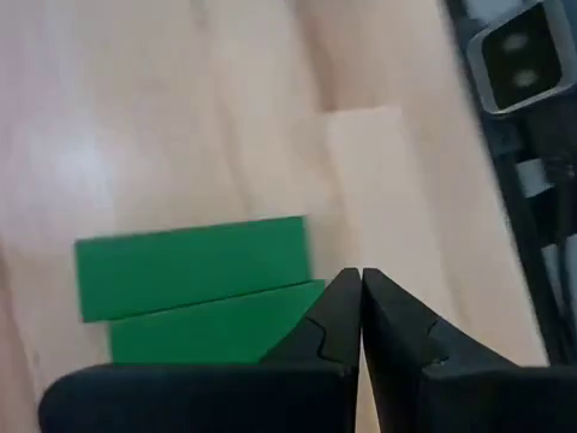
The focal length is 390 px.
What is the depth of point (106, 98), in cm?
13.8
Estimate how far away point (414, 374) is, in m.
0.061
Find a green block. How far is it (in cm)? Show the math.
Position in the image: (149, 272)
Endpoints: (78, 281), (307, 256)
Apparent size = √((307 − 78)² + (281 − 256)²) = 230 px
True size ≈ 7.6 cm
Distance = focal length × true size / apparent size = 390 × 7.6 / 230 = 12.9 cm
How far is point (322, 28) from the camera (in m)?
0.182
